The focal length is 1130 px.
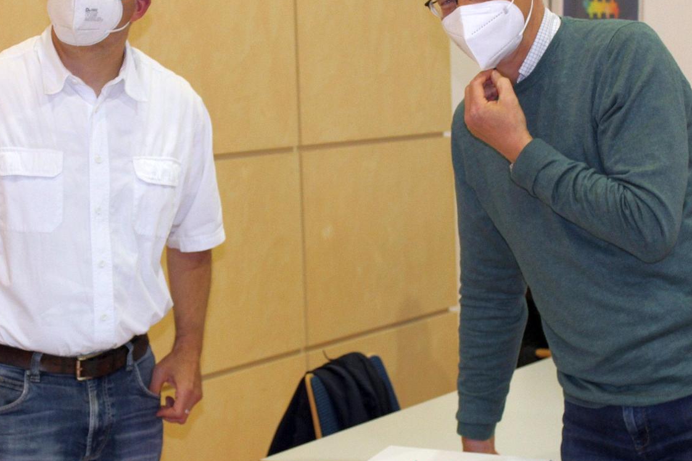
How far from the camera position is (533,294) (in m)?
1.91

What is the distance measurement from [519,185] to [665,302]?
0.28 m

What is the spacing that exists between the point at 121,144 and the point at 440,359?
2494mm

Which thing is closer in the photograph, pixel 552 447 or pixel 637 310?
pixel 637 310

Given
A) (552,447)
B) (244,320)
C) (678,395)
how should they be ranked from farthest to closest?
1. (244,320)
2. (552,447)
3. (678,395)

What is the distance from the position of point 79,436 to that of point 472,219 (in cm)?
82

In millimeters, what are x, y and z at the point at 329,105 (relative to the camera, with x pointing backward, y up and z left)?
(-3909, 431, 57)

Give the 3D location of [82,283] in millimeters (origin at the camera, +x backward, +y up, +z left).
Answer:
(-2064, -97, 484)

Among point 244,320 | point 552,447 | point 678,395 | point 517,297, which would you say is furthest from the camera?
point 244,320

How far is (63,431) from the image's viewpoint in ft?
6.73

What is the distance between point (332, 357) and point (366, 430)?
1285mm

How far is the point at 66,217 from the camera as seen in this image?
2070 millimetres

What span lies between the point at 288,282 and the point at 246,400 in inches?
16.5

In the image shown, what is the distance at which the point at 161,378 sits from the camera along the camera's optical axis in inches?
88.9

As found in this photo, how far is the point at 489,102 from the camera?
177cm

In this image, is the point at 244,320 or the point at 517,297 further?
the point at 244,320

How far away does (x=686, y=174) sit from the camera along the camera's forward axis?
5.50 ft

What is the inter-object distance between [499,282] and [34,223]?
2.78 ft

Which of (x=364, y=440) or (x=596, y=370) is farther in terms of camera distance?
(x=364, y=440)

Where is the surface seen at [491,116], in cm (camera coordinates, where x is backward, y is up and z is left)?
(-175, 17, -22)

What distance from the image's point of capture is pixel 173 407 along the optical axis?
2.26m

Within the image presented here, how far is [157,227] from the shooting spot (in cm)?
218

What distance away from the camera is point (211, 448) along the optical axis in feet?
11.7
